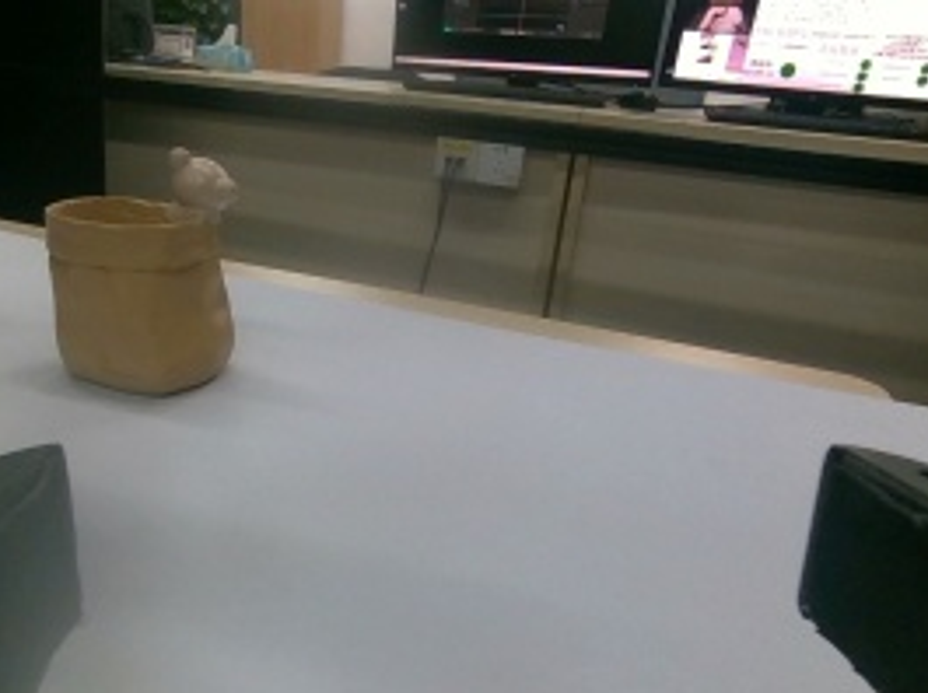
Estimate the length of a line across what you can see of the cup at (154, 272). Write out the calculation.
Real size ≈ 7.6 cm
Edge pixels: (51, 276), (222, 271)
Size in pixels = √((222 - 51)² + (276 - 271)²) = 171 px
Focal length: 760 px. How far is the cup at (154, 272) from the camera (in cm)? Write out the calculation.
Distance = focal length · real size / size in pixels = 760 · 7.6 / 171 = 33.8 cm
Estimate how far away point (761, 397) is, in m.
0.39
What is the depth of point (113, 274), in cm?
32.6
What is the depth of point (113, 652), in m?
0.21
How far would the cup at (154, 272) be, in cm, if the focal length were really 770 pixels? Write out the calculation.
Distance = focal length · real size / size in pixels = 770 · 7.6 / 171 = 34.2 cm
